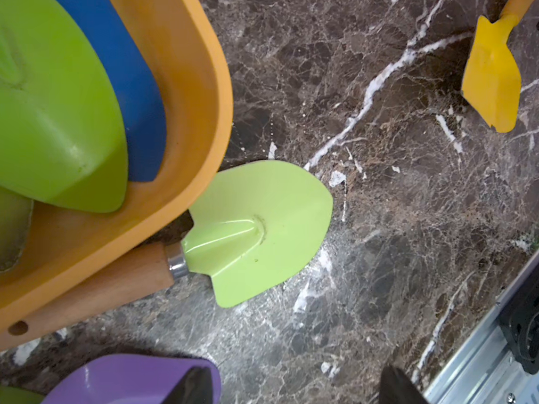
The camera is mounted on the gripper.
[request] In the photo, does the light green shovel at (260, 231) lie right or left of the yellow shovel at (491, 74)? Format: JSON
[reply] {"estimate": "left"}
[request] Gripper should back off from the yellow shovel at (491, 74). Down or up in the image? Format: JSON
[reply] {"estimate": "down"}
